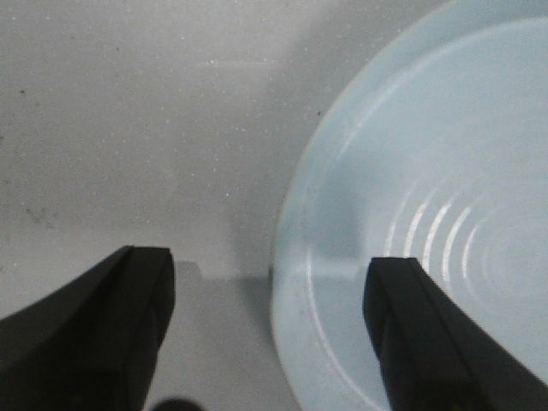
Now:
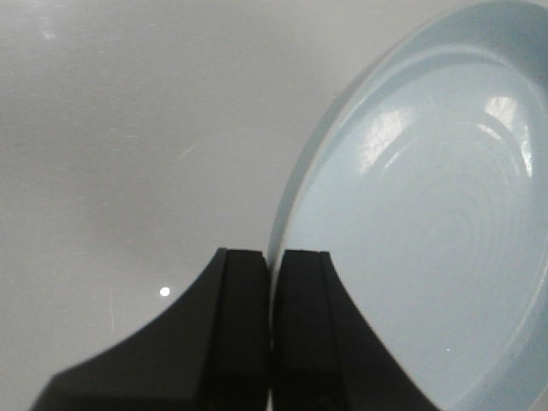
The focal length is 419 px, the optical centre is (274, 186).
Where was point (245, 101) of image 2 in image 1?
out of view
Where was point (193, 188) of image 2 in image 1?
out of view
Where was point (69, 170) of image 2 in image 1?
out of view
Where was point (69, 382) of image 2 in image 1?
on the gripper
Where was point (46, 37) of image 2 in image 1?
out of view
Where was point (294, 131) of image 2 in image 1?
out of view
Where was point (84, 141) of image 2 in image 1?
out of view
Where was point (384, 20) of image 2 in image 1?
out of view
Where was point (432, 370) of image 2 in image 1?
out of view
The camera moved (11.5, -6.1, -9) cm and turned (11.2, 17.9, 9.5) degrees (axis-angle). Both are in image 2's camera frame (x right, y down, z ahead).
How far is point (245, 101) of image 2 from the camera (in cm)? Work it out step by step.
In image 1: out of view, so can't triangulate
Depth by eye ~ 27.5 cm
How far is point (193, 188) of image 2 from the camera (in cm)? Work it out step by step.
In image 1: out of view, so can't triangulate
Depth by eye ~ 26.3 cm
